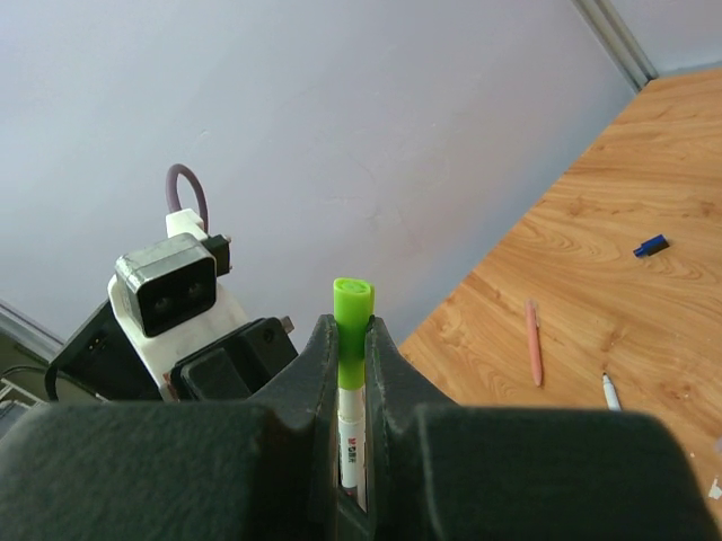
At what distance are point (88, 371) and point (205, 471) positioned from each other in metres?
0.275

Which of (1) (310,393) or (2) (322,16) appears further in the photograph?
(2) (322,16)

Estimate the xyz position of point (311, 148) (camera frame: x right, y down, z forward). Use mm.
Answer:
(-75, -196, 719)

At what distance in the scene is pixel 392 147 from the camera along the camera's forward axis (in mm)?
741

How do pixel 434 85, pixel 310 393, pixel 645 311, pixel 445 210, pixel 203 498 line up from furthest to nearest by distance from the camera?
pixel 445 210
pixel 434 85
pixel 645 311
pixel 310 393
pixel 203 498

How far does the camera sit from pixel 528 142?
781mm

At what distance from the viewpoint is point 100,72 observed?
0.635 meters

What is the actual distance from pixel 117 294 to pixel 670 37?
2.786 ft

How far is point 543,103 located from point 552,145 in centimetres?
7.7

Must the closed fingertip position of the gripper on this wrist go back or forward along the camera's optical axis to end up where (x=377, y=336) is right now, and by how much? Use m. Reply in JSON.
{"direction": "back", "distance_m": 0.027}

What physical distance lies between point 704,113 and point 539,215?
9.65 inches

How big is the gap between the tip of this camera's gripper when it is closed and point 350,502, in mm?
88

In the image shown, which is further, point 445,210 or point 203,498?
point 445,210

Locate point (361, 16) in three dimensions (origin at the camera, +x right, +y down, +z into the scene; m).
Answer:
(0.006, -0.392, 0.679)

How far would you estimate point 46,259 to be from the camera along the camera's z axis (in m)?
0.688

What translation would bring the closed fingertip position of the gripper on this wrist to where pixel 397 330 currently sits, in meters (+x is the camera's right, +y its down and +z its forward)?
(0.082, 0.100, 0.683)

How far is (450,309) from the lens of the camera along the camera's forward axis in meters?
0.729

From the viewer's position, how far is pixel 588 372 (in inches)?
17.65

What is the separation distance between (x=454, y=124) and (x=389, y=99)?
0.120 meters

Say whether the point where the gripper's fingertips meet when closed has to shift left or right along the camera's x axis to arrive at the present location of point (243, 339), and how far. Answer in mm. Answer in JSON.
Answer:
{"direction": "left", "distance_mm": 53}

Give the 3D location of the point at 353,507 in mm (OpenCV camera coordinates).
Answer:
(-2, 102, 184)

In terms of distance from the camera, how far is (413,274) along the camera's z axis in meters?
0.808

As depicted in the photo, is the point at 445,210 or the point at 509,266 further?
the point at 445,210

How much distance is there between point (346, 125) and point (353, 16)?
0.164m

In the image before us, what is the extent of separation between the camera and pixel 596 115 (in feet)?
2.592

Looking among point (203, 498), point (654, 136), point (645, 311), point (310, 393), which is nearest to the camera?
point (203, 498)

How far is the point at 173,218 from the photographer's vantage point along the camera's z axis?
0.248 m
